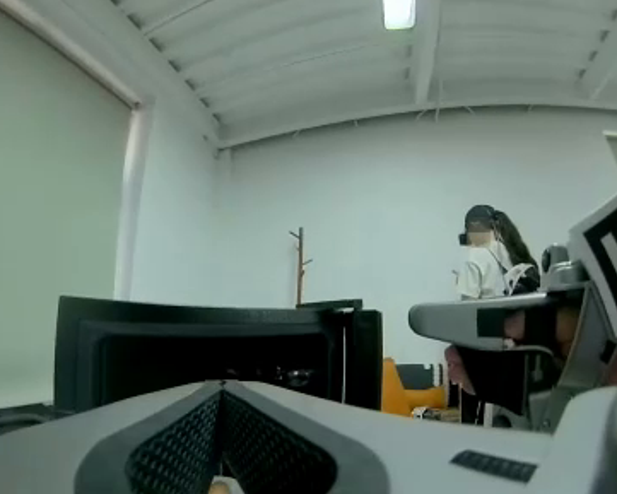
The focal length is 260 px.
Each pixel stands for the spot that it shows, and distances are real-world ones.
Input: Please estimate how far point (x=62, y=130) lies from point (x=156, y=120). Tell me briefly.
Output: Approximately 72cm.
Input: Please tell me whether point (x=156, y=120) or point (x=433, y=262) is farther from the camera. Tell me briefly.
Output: I'd go with point (x=433, y=262).
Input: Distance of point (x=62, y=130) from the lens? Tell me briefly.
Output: I'd say 94cm.
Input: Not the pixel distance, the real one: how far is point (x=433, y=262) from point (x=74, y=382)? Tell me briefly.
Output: About 220cm apart.
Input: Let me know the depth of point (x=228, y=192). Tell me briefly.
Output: Its depth is about 243cm.
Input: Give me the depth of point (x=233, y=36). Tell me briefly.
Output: Estimated at 153cm.
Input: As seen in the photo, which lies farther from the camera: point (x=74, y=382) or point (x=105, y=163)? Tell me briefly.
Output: Point (x=105, y=163) sits farther back.
